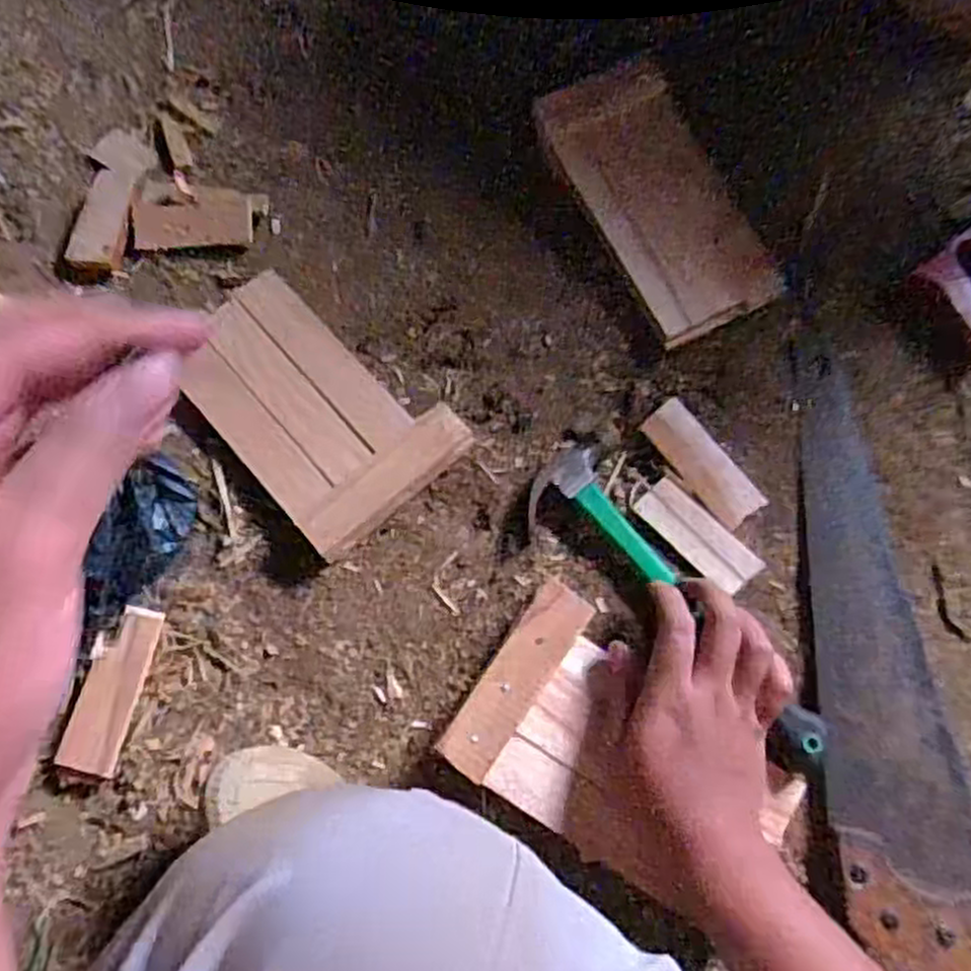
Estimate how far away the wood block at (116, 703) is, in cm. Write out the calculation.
Opposite edges: (139, 606), (81, 776)
Physical span ≈ 12.2 cm
Span in the image = √((139 − 81)² + (776 − 606)²) = 180 px
Focal length ≈ 780 px
Distance from the camera = focal length × physical span / span in the image = 780 × 12.2 / 180 = 52.9 cm
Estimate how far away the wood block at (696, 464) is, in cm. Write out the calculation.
Opposite edges: (653, 412), (747, 518)
Physical span ≈ 10.5 cm
Span in the image = √((747 − 653)² + (518 − 412)²) = 142 px
Distance from the camera = focal length × physical span / span in the image = 780 × 10.5 / 142 = 57.7 cm
